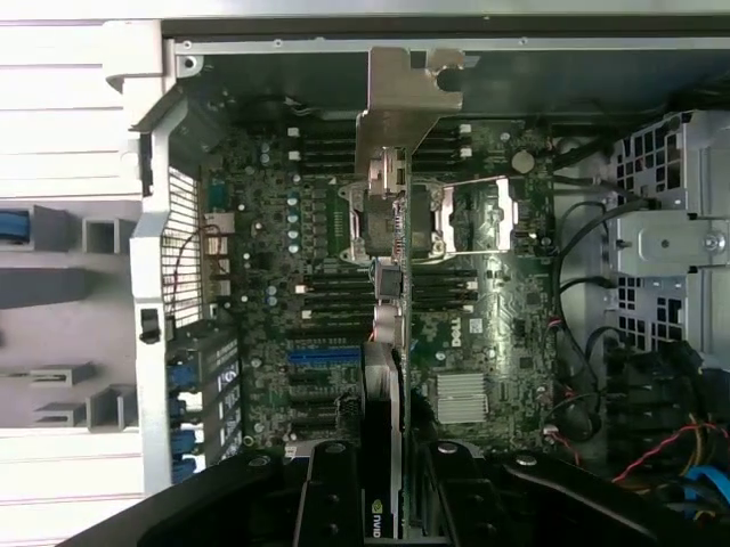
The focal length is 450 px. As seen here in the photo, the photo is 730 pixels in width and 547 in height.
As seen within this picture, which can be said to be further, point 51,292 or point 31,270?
point 51,292

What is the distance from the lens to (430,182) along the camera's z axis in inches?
15.66

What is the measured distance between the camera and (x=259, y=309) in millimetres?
399

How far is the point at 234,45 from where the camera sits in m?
0.244

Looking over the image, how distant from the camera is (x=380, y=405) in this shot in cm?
13.4

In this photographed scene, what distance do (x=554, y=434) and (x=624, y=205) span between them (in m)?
0.209

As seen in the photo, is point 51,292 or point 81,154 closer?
point 51,292

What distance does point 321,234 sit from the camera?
396mm

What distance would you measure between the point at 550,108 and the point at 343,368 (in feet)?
0.946

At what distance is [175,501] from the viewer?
0.082m

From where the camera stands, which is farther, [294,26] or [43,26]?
[43,26]

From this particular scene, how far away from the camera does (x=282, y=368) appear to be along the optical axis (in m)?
0.397

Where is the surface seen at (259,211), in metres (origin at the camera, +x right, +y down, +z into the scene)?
(-0.092, -0.059, 0.396)

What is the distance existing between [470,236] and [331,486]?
0.340 meters

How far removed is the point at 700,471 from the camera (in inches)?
12.56

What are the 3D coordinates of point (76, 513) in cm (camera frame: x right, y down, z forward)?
(-27.1, 22.2, 41.9)

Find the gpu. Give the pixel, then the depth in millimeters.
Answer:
[388, 399], 135 millimeters

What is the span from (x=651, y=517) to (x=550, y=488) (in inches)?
0.69
